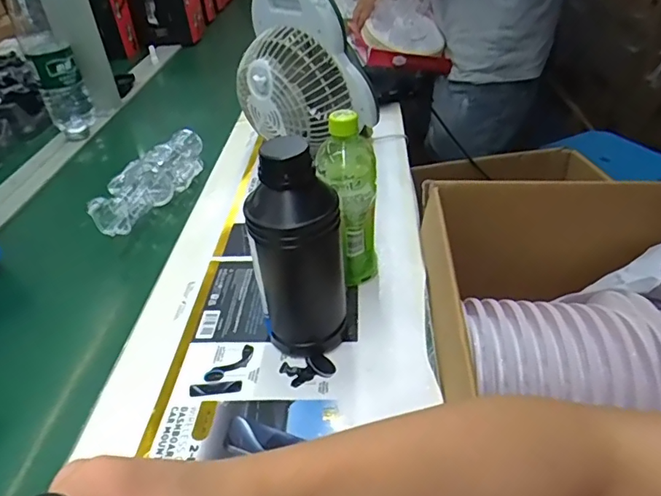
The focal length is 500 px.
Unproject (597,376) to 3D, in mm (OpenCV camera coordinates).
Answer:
(267, 129, 501)

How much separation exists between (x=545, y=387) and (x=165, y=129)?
1.49 meters

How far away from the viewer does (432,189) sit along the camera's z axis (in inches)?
25.80

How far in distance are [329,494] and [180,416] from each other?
263 mm

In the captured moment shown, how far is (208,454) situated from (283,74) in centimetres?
54.0

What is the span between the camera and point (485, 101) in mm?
1201

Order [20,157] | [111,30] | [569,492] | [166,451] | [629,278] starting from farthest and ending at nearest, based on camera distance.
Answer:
[111,30] > [20,157] > [629,278] > [166,451] > [569,492]

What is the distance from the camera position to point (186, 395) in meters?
0.50

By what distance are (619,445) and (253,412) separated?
0.30 metres

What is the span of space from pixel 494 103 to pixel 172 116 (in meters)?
1.03

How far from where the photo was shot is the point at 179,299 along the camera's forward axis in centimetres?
61.1

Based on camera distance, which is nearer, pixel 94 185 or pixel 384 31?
pixel 94 185

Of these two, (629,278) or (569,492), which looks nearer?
(569,492)

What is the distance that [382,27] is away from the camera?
122.0 centimetres

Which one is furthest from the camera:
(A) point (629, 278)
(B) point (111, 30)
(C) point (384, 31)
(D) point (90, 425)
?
(B) point (111, 30)

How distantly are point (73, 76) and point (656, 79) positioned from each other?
75.02 inches

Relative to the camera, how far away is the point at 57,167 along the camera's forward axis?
96.6cm

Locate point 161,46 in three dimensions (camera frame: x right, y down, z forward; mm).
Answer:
(-502, -598, 1488)

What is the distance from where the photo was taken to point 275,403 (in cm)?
48.0

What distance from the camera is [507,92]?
47.56 inches

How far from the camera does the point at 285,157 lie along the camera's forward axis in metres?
0.42

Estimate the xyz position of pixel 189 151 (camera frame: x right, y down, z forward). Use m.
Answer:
(-0.242, -0.166, 0.864)

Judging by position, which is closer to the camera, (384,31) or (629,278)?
(629,278)
